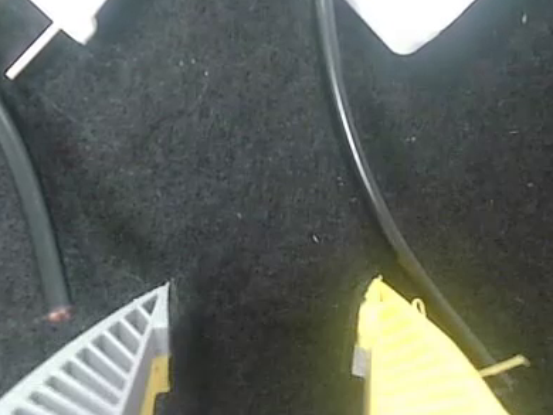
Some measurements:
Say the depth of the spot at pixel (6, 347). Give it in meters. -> 0.127 meters.
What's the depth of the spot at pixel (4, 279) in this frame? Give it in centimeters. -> 12.6 centimeters.
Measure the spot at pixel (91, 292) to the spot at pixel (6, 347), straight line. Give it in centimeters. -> 2.0 centimeters.
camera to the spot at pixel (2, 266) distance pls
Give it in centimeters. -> 12.6 centimeters.
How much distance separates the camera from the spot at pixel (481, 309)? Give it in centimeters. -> 13.6 centimeters.
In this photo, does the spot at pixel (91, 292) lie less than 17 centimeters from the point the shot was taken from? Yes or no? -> Yes.
